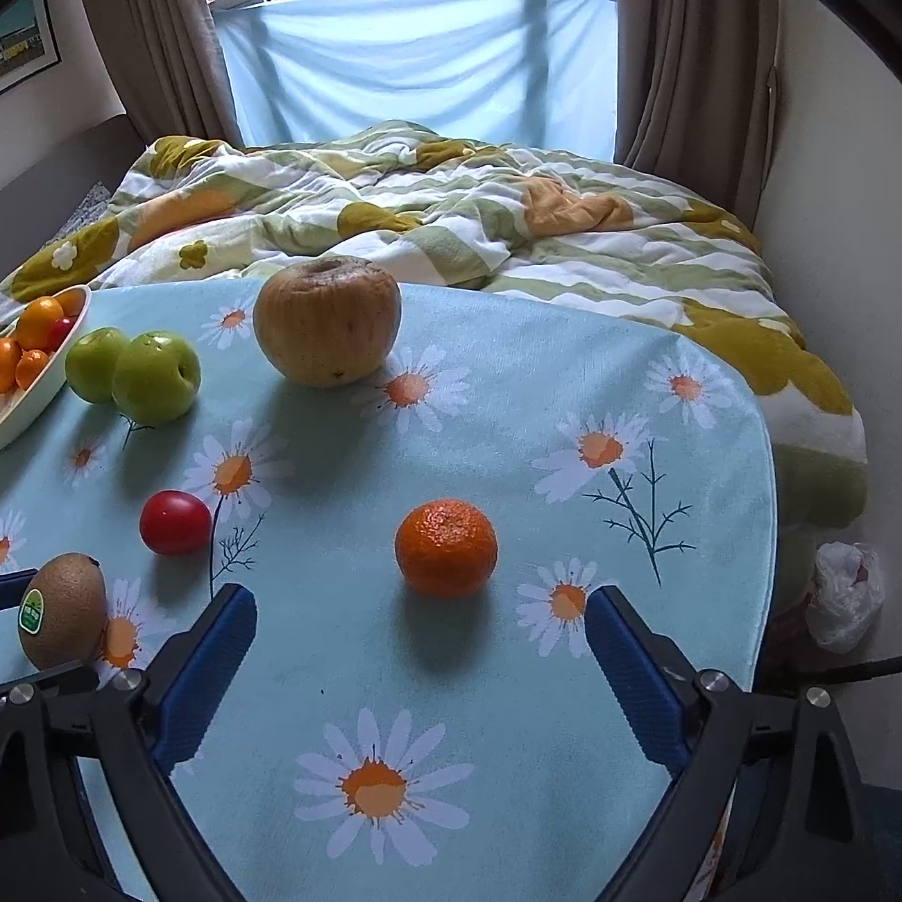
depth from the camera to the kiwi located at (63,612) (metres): 0.133
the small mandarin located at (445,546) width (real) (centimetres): 3.5
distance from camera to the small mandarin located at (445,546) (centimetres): 13.8
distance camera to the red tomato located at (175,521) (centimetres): 16.0
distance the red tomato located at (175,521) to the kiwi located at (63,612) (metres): 0.073
